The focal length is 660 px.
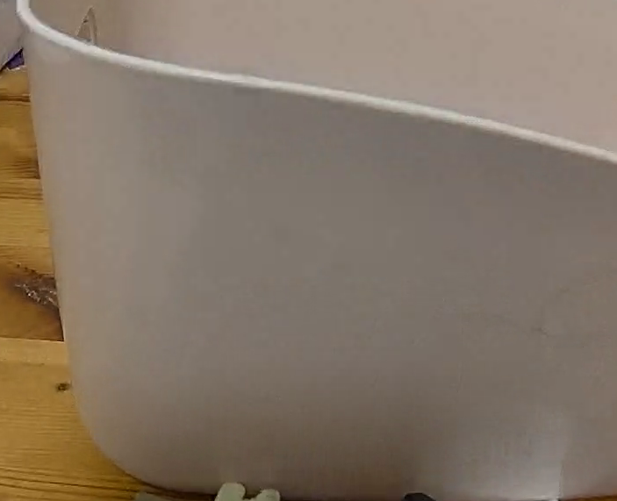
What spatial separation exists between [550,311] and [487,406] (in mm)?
29

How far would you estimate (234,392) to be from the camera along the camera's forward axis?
0.408 feet

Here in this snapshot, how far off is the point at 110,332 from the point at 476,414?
0.077m

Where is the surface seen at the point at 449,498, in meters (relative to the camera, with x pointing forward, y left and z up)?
(0.159, -0.038, -0.062)

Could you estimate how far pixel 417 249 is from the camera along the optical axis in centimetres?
10.1

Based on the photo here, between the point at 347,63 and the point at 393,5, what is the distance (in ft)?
0.112

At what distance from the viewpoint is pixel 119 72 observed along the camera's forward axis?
0.274 feet

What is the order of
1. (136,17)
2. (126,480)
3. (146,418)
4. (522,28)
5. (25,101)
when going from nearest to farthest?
(146,418), (126,480), (136,17), (522,28), (25,101)

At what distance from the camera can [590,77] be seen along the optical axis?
0.304m

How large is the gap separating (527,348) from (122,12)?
19.0 centimetres

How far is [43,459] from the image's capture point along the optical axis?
161 millimetres

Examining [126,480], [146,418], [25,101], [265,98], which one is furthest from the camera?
[25,101]

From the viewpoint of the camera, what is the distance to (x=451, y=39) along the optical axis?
0.288m

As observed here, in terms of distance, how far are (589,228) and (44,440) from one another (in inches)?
5.79

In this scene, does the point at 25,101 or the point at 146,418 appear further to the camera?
the point at 25,101

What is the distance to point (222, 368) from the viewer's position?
120 mm

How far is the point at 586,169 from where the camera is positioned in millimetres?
93

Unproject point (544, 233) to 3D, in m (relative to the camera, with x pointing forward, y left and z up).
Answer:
(0.100, -0.038, 0.004)

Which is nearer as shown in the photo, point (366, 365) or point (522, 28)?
point (366, 365)

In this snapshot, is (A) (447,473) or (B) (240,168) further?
(A) (447,473)

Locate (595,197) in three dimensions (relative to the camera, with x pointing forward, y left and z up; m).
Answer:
(0.096, -0.045, 0.009)

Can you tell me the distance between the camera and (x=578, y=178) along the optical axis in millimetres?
94
